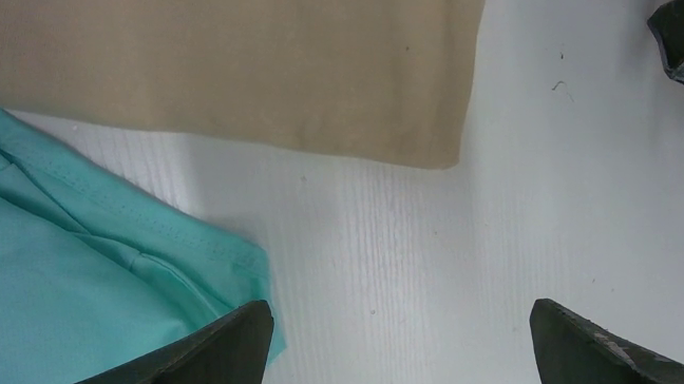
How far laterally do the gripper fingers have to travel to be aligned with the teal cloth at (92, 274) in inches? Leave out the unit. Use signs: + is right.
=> -5.3
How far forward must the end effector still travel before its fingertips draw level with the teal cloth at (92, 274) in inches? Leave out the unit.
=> 1.5
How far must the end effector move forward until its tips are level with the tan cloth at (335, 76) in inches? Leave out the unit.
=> 4.9
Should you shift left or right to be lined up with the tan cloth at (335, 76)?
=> left
